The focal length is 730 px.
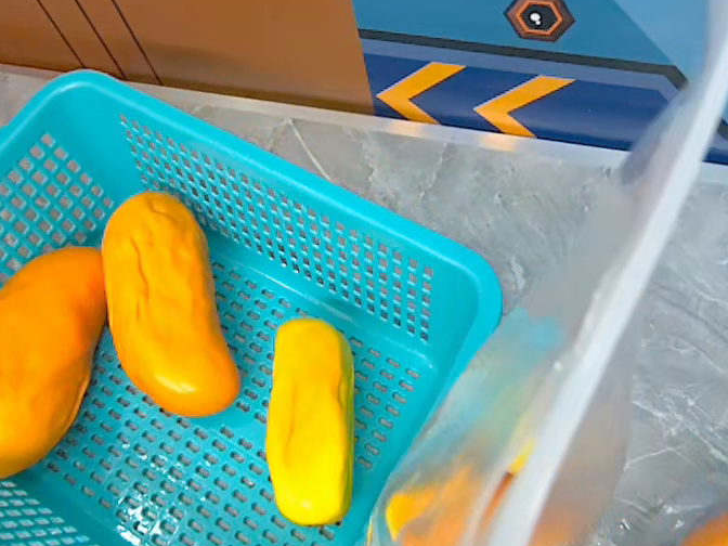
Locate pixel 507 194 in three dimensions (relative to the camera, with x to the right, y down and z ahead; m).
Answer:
(0.113, -0.058, 0.553)

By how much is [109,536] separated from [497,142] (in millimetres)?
378

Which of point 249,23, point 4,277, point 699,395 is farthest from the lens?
point 249,23

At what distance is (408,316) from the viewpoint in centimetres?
48.5

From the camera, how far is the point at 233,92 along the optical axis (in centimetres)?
65.2

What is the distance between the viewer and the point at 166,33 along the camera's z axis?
0.60 metres

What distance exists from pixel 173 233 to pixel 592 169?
1.026ft

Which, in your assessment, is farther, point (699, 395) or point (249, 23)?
point (249, 23)

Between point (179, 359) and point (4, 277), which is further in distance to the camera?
point (4, 277)

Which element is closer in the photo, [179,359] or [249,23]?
[179,359]

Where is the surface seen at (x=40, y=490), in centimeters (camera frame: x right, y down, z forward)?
(-20.4, 12.8, 50.2)

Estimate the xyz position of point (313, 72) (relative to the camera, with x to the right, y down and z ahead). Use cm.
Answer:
(-3.8, -15.6, 59.7)

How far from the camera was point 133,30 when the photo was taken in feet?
2.02

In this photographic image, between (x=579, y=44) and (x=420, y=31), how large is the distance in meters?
0.12

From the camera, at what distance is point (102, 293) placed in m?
0.53

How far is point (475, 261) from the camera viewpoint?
1.353 feet

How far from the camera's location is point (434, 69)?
55.4 centimetres

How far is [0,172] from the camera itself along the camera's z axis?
505 mm

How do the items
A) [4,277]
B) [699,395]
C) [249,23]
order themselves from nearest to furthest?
[699,395] < [4,277] < [249,23]

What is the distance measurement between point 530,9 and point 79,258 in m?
0.35

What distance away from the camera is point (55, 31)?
0.65 m

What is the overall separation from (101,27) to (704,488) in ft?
1.85

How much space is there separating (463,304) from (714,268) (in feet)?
0.67
